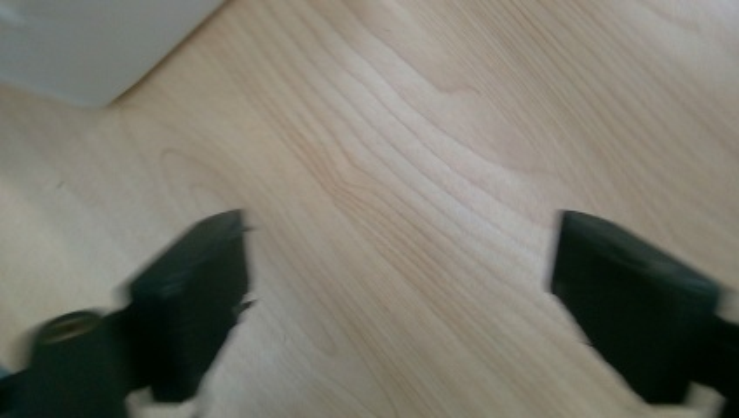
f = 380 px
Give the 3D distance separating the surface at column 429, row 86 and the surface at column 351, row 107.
Around 3.8cm.

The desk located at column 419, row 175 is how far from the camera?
Around 17.6cm.

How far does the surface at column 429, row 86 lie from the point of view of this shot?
Around 17.7cm.

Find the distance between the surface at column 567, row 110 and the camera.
Around 17.5cm.

